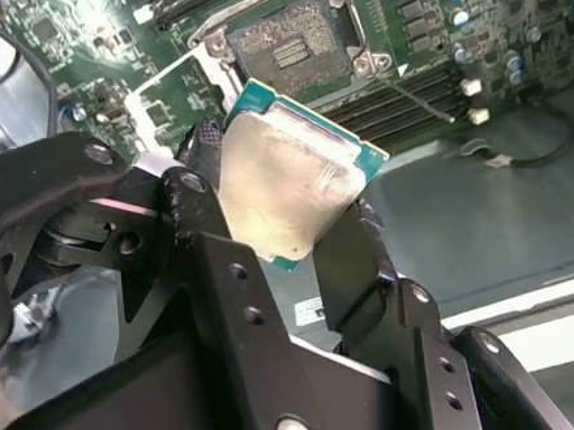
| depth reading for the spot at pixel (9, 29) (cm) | 28.3 |
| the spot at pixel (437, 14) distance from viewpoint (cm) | 29.3 |
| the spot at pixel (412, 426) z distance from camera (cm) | 8.0 |
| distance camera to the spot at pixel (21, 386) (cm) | 31.6 |
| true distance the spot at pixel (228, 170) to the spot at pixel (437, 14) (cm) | 20.5 |
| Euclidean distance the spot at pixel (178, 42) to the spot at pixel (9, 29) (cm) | 9.7 |
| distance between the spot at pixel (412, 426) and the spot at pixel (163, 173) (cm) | 7.1 |
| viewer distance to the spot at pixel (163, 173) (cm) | 11.4 |
